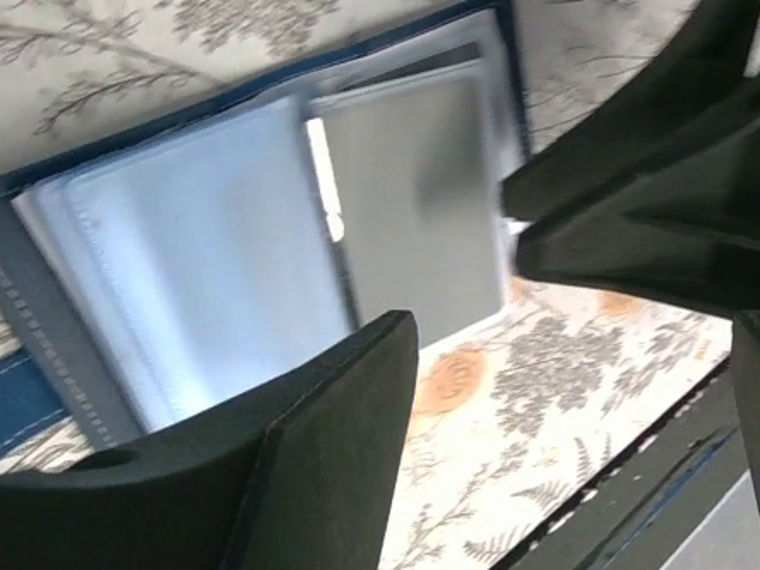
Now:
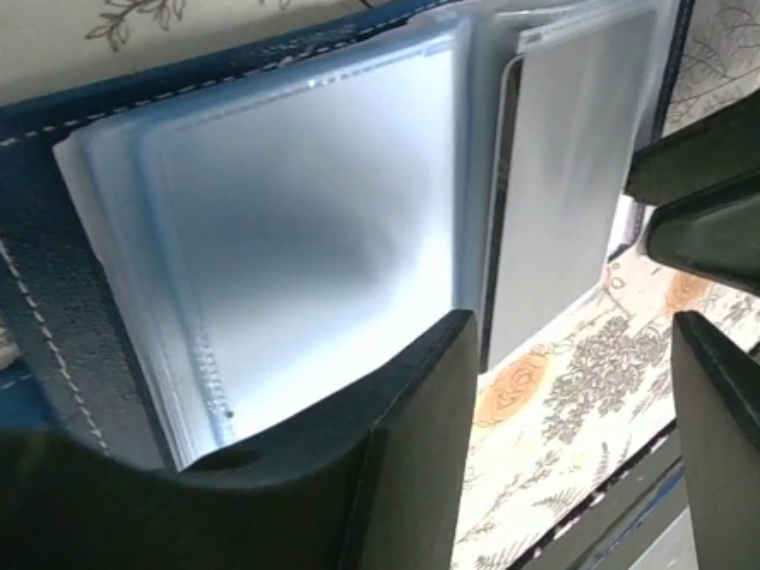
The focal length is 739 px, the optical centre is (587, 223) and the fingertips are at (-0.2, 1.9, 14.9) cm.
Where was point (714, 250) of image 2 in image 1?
[575, 260]
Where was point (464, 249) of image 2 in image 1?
[338, 268]
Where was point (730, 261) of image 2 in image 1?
[593, 266]
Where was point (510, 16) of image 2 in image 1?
[338, 80]
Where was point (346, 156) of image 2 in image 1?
[229, 193]
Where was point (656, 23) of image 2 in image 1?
[480, 70]
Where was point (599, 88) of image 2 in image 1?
[437, 129]
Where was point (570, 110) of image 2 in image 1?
[408, 150]
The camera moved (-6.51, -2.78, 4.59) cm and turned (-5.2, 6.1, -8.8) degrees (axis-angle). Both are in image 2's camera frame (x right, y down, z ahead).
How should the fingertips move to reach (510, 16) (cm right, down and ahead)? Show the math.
Same point in image 1: (338, 80)
Lens distortion: small
With the camera's turn undone = (338, 80) rotated by (5.2, -6.1, 8.8) degrees = (272, -44)
Disparity in x = 272 − 510 = -238 px
Pixels from centre = 272 − 587 = -315 px
Depth = (focal length × move right − pixels from centre × move ahead) ÷ disparity = (739 × (-6.51) − (-315) × 4.59) ÷ (-238) = (-4810.89 − (-1445.85)) ÷ (-238) = -3365.04 ÷ (-238) = 14.1 cm
Right of the camera = (x − centre x) × depth ÷ focal length = (510 − 587) × 14.1 ÷ 739 = -1.5 cm
Down from the camera = (y − centre y) × depth ÷ focal length = (16 − 223) × 14.1 ÷ 739 = -3.9 cm
From the fingertips = (right, down, depth) − fingertips = (-1.5, -3.9, 14.1) − (-0.2, 1.9, 14.9) = (-1.3, -5.8, -0.8) cm
Would the fingertips close on that exact spot? no
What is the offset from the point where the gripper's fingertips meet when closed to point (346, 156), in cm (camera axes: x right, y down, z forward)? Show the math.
Same point in image 1: (229, 193)
Lens distortion: small
With the camera's turn undone = (229, 193) rotated by (5.2, -6.1, 8.8) degrees = (136, 57)
Disparity in x = 136 − 346 = -210 px
Pixels from centre = 136 − 587 = -451 px
Depth = (focal length × move right − pixels from centre × move ahead) ÷ disparity = (739 × (-6.51) − (-451) × 4.59) ÷ (-210) = (-4810.89 − (-2070.09)) ÷ (-210) = -2740.8 ÷ (-210) = 13.1 cm
Right of the camera = (x − centre x) × depth ÷ focal length = (346 − 587) × 13.1 ÷ 739 = -4.3 cm
Down from the camera = (y − centre y) × depth ÷ focal length = (156 − 223) × 13.1 ÷ 739 = -1.2 cm
From the fingertips = (right, down, depth) − fingertips = (-4.3, -1.2, 13.1) − (-0.2, 1.9, 14.9) = (-4.1, -3.1, -1.8) cm
Would the fingertips close on that exact spot? no
